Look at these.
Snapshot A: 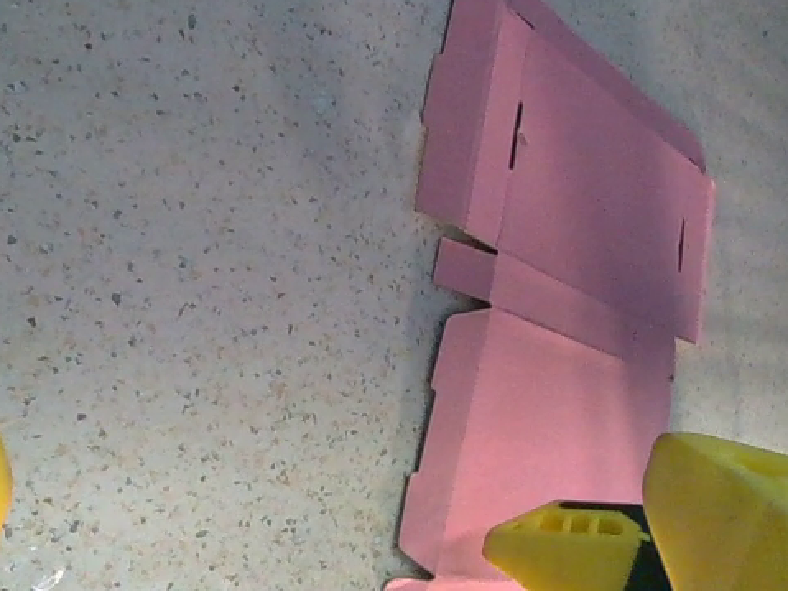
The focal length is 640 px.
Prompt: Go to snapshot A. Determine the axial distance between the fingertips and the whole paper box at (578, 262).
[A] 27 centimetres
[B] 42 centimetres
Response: A

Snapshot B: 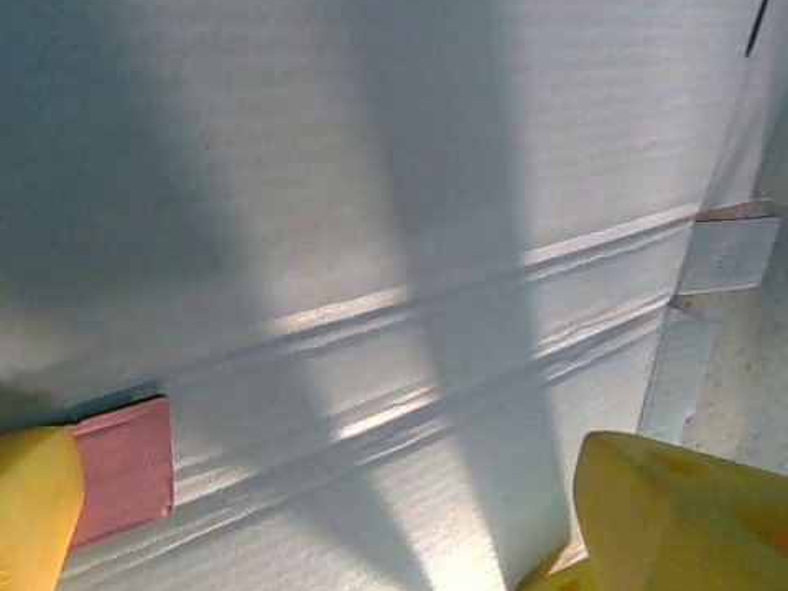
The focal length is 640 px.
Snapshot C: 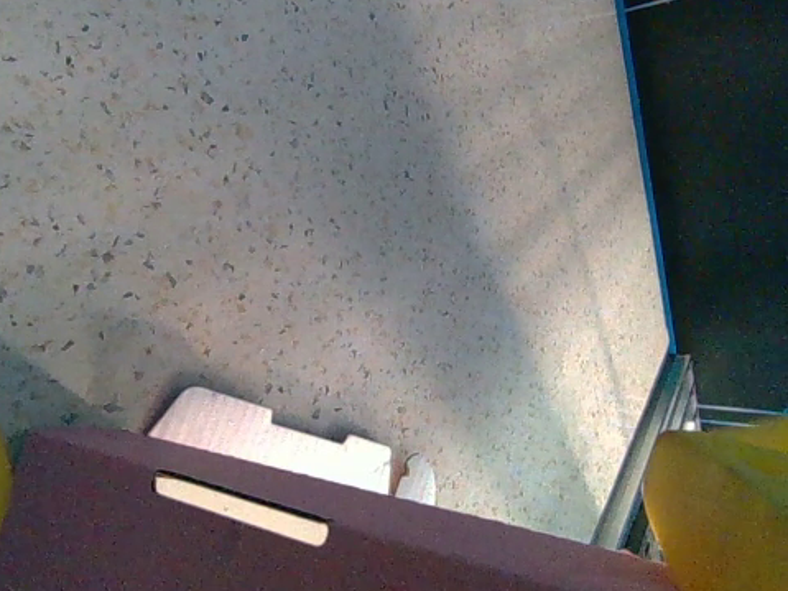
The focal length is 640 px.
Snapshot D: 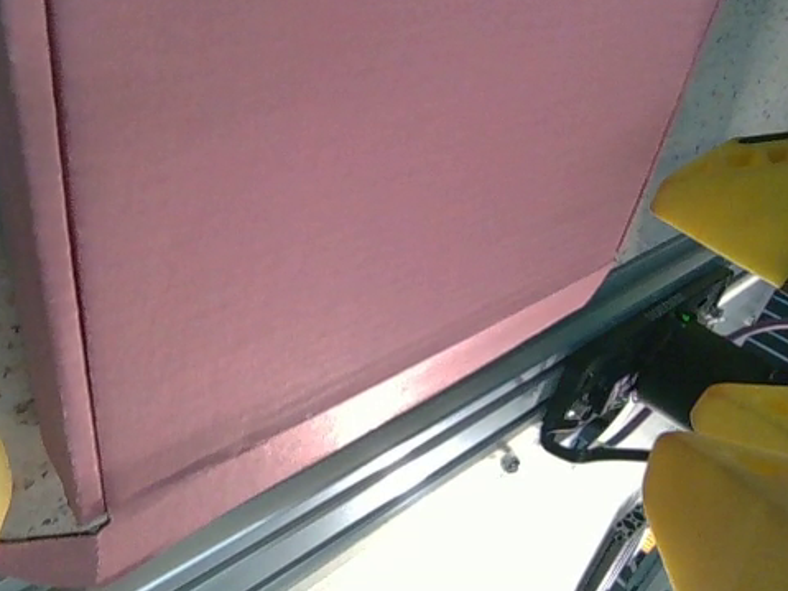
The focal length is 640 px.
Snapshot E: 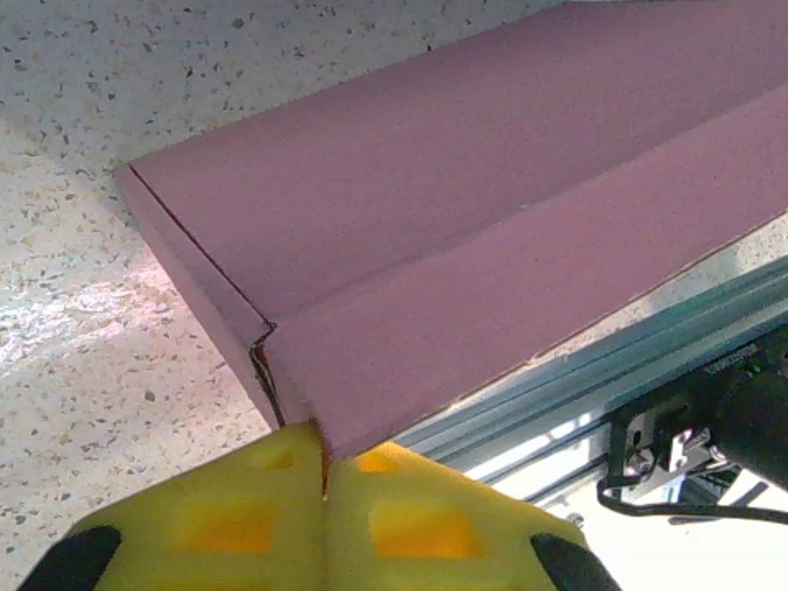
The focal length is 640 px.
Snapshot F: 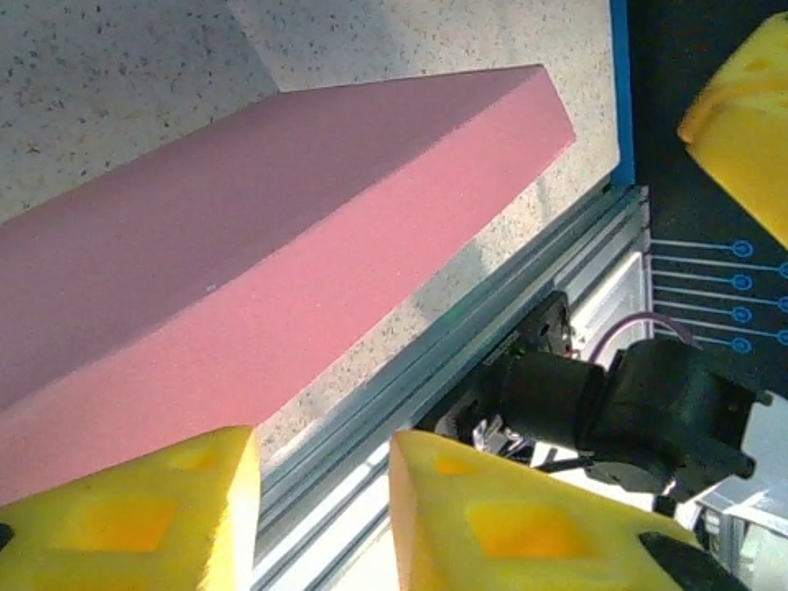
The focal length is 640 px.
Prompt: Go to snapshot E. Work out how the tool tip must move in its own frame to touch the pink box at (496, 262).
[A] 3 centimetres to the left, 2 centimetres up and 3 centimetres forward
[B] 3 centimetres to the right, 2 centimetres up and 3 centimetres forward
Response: B

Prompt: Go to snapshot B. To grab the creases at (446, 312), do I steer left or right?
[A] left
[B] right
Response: B

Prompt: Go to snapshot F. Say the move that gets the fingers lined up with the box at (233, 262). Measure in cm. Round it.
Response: 2 centimetres to the left and 1 centimetre up

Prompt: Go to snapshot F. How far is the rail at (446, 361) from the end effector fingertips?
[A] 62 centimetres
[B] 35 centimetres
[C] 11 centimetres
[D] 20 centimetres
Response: B

